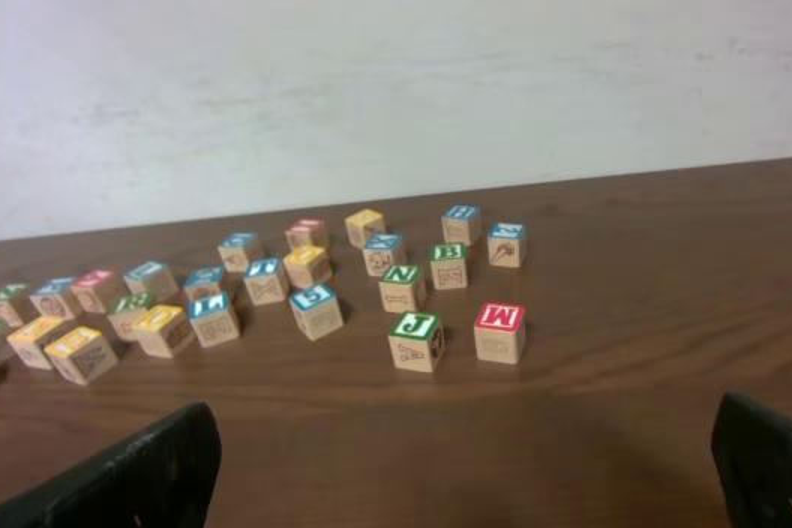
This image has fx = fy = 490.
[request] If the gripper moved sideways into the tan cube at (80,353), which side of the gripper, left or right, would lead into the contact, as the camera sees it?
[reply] left
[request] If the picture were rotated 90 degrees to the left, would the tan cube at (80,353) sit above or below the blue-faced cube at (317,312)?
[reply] below
